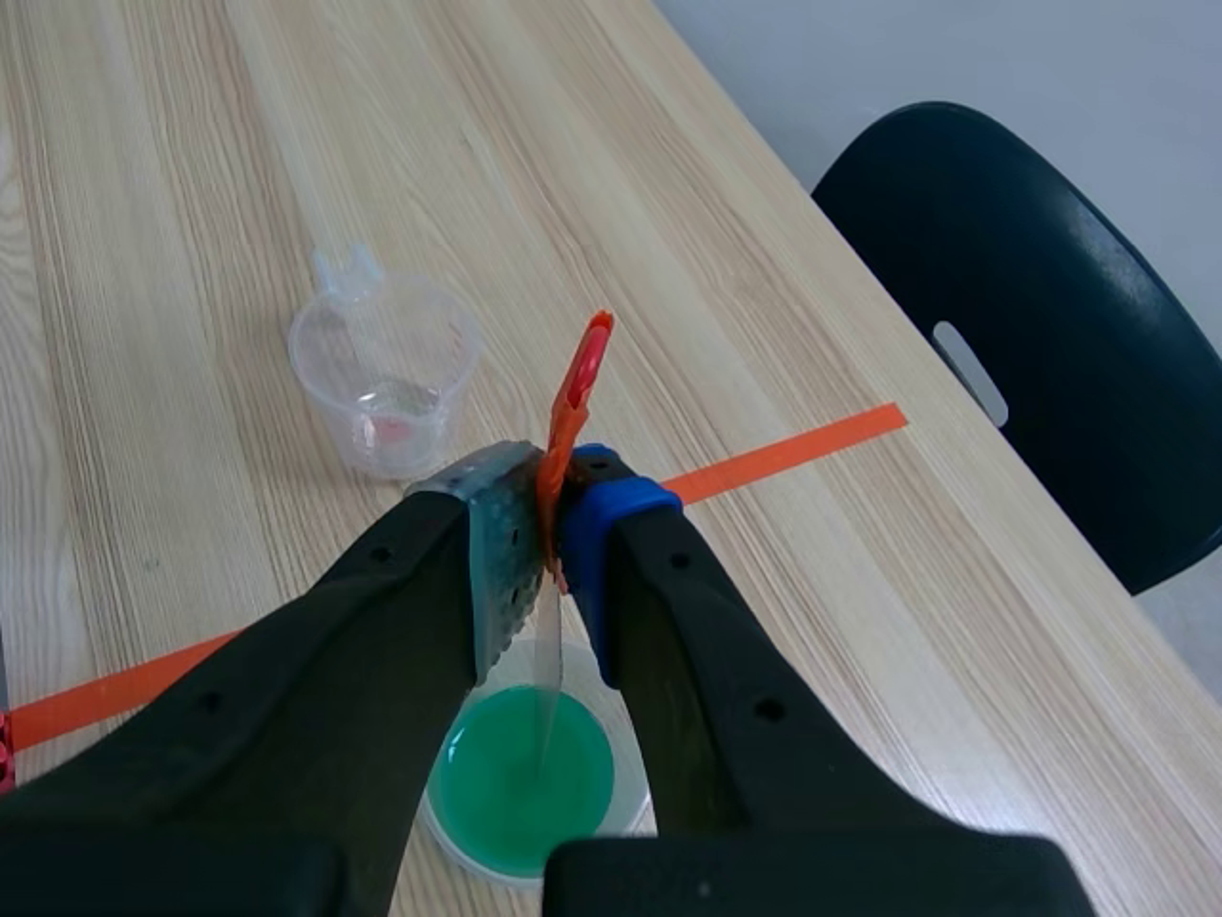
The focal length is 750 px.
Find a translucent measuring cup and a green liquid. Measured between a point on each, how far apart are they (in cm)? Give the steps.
Translucent measuring cup: pixel (384, 348), depth ≈ 45.6 cm
Green liquid: pixel (503, 807), depth ≈ 34.9 cm
Offset in the image plane ≈ 24.7 cm
Depth offset = 45.6 - 34.9 = 10.7 cm
Straight-line distance = sqrt(offset in the image plane^2 + depth offset^2) = sqrt(24.7^2 + 10.7^2) = 26.9 cm
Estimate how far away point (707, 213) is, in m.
0.600
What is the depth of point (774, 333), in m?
0.544
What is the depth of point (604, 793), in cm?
34.6
